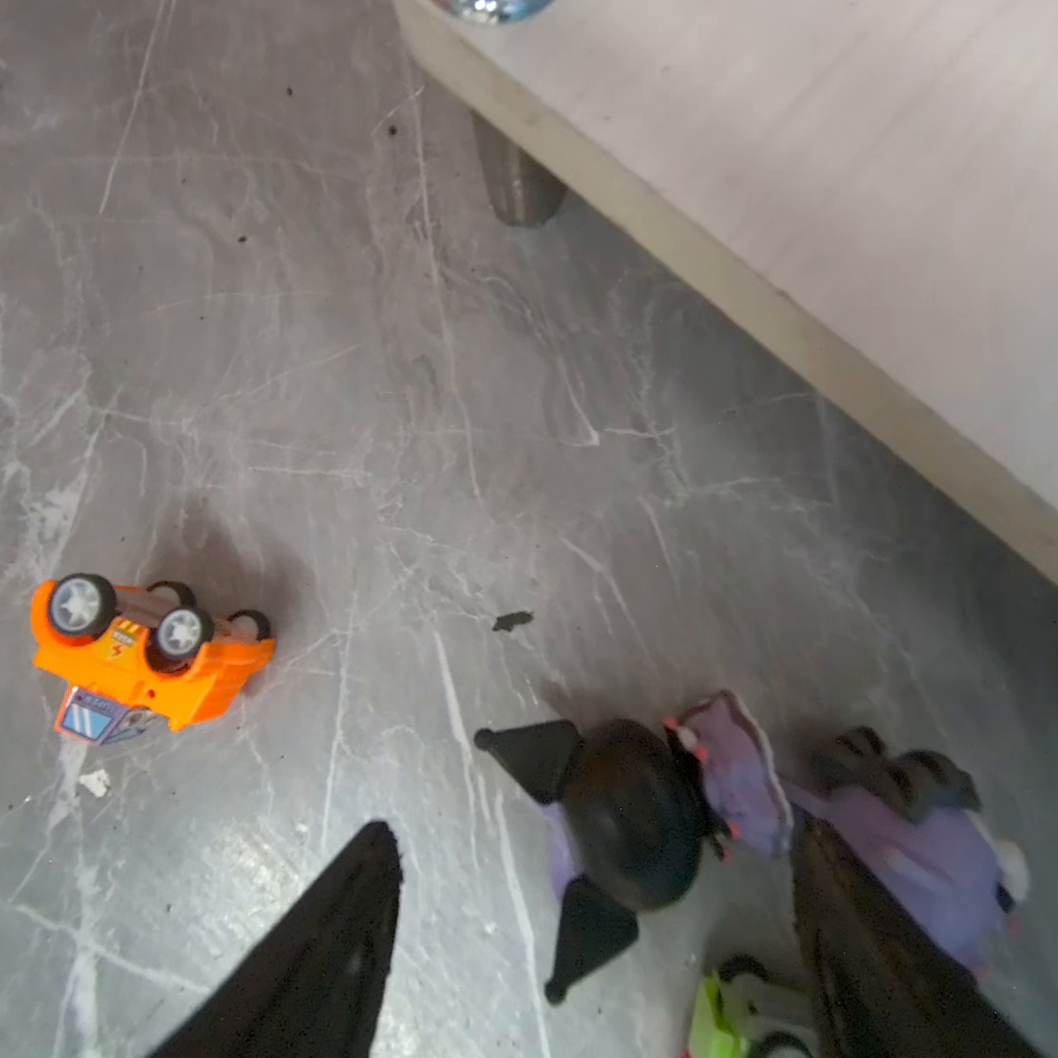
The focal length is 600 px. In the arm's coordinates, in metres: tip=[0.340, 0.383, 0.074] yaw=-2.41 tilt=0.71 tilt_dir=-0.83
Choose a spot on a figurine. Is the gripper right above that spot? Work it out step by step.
Figurine: pixel (628, 825)
Going straight down, the gripper lands at: (588, 809)
Error right in the picture ≈ 0.009 m
Error up in the picture ≈ -0.002 m
Picture right, in the arm's axes = (cos(yaw), sin(yaw)) = (cos(-2.41), sin(-2.41)) = (-0.744, -0.668)
Picture up, in the arm's axes = (-sin(yaw), cos(yaw)) = (0.668, -0.744)
Move = error right · picture right + error up · picture up = 0.009 · (-0.744, -0.668) + (-0.002) · (0.668, -0.744) = (-0.008, -0.005) m
New position = tip + move = (0.340, 0.383) + (-0.008, -0.005) = (0.332, 0.378) m
Length of the move = √((-0.008)² + (-0.005)²) = 0.009 m
Lined up (within 0.02 m)? 0.009 < 0.02, so yes
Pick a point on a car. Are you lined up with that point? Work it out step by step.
Car: pixel (142, 653)
Going straight down, the gripper lands at: (588, 809)
Error right in the picture ≈ -0.099 m
Error up in the picture ≈ 0.029 m
Picture right, in the arm's axes = (cos(yaw), sin(yaw)) = (cos(-2.41), sin(-2.41)) = (-0.744, -0.668)
Picture up, in the arm's axes = (-sin(yaw), cos(yaw)) = (0.668, -0.744)
Move = error right · picture right + error up · picture up = -0.099 · (-0.744, -0.668) + 0.029 · (0.668, -0.744) = (0.093, 0.045) m
New position = tip + move = (0.340, 0.383) + (0.093, 0.045) = (0.433, 0.428) m
Length of the move = √(0.093² + 0.045²) = 0.103 m
Lined up (within 0.02 m)? 0.103 ≥ 0.02, so no
